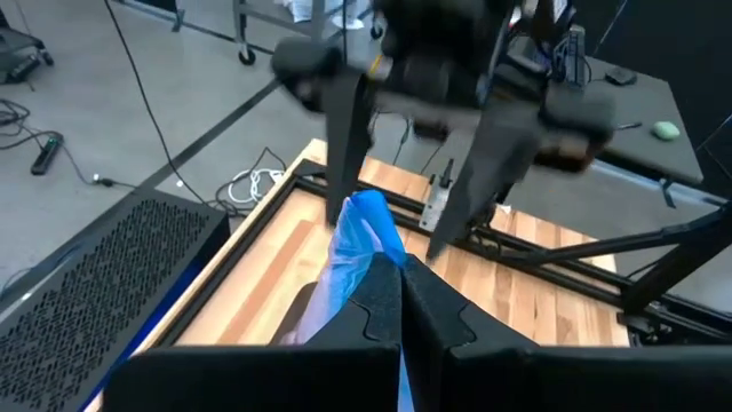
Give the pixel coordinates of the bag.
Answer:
[365,234]

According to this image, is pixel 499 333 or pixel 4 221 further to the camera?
pixel 4 221

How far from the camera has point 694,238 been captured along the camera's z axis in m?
0.584

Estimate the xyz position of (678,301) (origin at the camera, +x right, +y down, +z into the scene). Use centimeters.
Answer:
(62.4, 18.5, 73.8)

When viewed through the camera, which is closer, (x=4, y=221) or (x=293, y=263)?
(x=293, y=263)

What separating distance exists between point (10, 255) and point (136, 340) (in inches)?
44.67

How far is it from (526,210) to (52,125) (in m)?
2.596

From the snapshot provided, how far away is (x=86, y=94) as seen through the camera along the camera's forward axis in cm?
218.2

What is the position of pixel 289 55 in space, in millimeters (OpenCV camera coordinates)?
(-45, -87, 209)

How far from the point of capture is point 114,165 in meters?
1.827

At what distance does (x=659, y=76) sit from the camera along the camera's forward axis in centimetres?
203.6

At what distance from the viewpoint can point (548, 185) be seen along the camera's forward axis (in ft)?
7.258

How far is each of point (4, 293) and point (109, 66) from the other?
171.6 centimetres

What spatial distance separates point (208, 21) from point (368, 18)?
4.460ft

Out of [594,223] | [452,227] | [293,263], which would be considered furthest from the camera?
[594,223]

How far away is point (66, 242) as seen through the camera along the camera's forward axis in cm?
149.4

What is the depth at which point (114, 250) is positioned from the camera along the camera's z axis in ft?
2.830

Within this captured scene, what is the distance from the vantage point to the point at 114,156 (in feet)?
6.137
